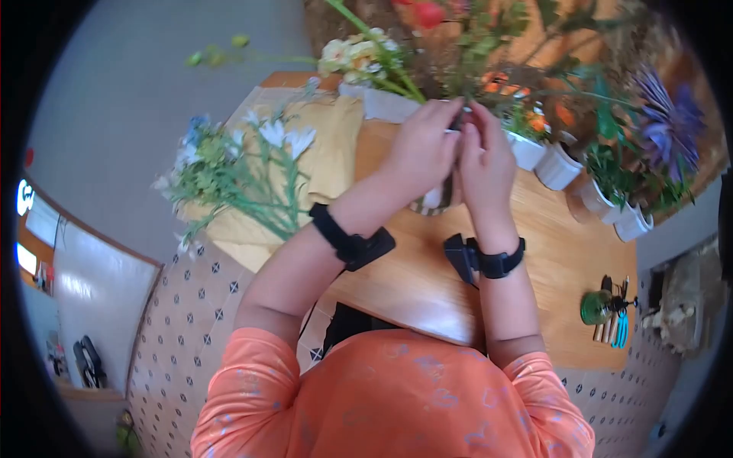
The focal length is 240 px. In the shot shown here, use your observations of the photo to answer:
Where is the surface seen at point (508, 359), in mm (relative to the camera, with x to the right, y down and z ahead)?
(174, 178, 240)

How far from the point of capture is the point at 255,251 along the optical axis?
395 mm

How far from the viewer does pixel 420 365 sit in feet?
0.753

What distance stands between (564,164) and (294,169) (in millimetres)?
586

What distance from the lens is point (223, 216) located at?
1.408 feet

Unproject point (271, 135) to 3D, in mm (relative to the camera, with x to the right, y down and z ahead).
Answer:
(-244, -206, 469)

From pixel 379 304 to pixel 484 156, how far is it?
0.941 feet

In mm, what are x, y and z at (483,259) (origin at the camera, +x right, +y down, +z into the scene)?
(127, 41, 265)

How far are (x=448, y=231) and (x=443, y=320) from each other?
16.9cm

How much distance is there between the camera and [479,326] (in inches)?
14.48

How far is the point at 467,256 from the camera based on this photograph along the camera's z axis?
277 millimetres

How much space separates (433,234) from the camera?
1.447ft

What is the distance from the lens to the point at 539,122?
38.5 centimetres

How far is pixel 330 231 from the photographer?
0.238 metres

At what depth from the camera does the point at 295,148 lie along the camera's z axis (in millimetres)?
453

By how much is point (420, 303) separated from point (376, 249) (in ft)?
0.522
